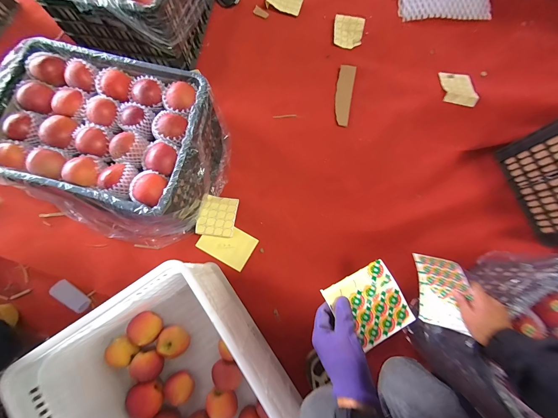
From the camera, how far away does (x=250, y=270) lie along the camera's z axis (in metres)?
0.815

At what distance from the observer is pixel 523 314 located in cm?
55.7

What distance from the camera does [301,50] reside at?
1.049m

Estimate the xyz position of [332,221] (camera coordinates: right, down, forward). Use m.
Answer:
(0.182, 0.042, 0.864)

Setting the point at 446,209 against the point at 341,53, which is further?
the point at 341,53

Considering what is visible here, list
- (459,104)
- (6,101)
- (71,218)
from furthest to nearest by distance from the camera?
(459,104) → (71,218) → (6,101)

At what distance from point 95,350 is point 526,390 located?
931mm

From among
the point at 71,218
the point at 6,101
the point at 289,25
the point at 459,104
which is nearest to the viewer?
the point at 6,101

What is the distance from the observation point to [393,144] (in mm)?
934

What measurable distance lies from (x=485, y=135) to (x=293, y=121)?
853mm

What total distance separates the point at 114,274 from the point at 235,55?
3.046 feet

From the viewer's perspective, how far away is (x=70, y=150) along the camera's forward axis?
0.652 meters

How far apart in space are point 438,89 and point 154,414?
4.542ft

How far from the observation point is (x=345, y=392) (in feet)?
1.100

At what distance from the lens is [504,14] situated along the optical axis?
3.368 ft

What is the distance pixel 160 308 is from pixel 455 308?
79.4cm

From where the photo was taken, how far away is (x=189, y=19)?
91.8 centimetres

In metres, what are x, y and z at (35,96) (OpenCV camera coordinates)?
(-0.633, -0.293, 0.666)

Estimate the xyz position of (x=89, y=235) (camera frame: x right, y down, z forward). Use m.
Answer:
(-0.616, 0.087, 0.831)

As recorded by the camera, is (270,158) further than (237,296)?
Yes

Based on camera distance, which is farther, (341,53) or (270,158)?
(341,53)

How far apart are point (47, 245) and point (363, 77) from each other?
125.1cm

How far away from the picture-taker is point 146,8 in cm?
69.7
